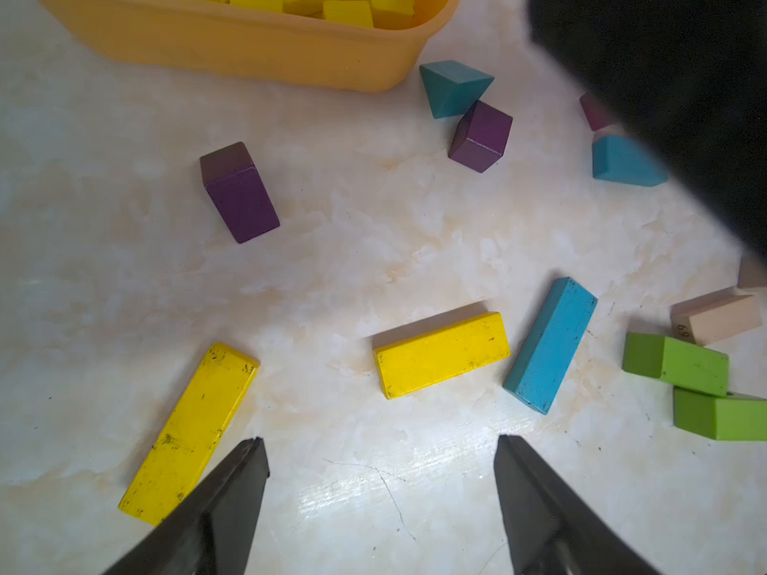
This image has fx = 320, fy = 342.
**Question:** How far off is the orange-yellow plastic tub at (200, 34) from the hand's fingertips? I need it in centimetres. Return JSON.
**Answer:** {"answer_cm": 20.8}

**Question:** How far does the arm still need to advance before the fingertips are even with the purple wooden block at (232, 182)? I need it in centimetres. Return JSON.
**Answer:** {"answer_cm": 12.3}

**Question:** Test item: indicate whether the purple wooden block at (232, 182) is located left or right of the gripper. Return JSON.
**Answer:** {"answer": "left"}

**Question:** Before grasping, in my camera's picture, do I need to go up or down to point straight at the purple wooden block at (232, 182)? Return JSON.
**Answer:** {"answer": "up"}

